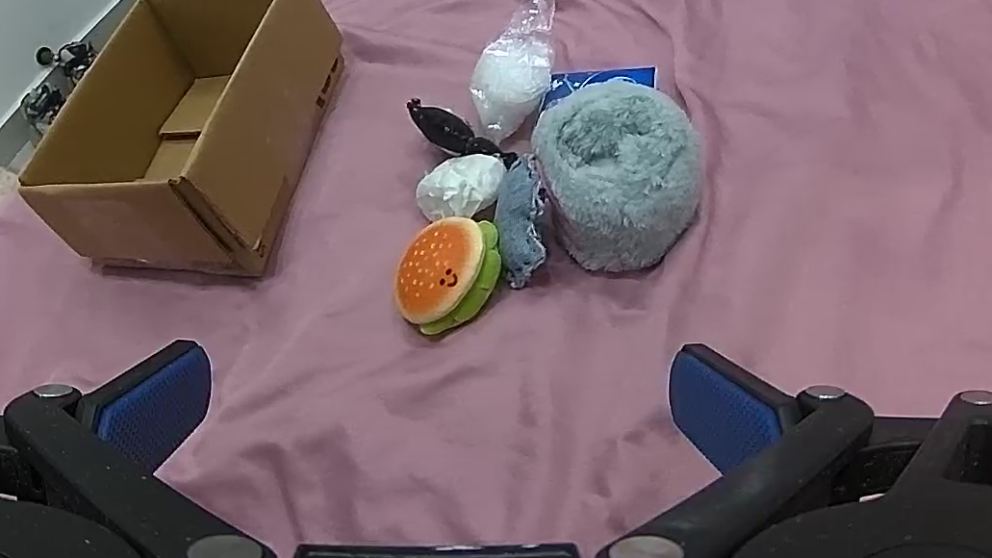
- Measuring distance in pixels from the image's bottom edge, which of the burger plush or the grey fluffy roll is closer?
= the burger plush
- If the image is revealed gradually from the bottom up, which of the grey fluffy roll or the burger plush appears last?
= the grey fluffy roll
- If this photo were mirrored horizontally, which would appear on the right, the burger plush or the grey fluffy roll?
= the burger plush
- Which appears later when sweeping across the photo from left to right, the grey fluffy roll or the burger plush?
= the grey fluffy roll
